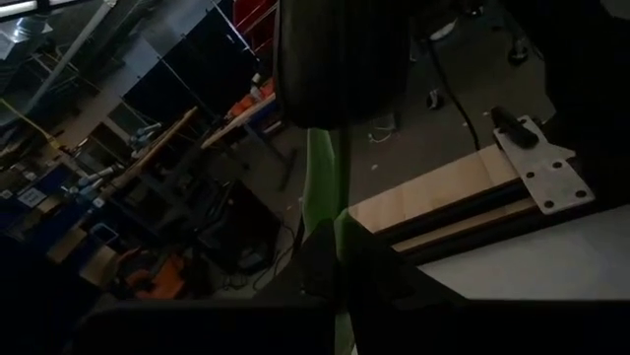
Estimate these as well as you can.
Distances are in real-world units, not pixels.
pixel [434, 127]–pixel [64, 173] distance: 15.7ft
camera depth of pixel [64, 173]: 14.1ft
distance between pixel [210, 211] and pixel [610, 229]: 7.2ft
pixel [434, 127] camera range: 7.0ft
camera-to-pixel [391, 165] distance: 7.0ft
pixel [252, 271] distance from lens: 7.6ft
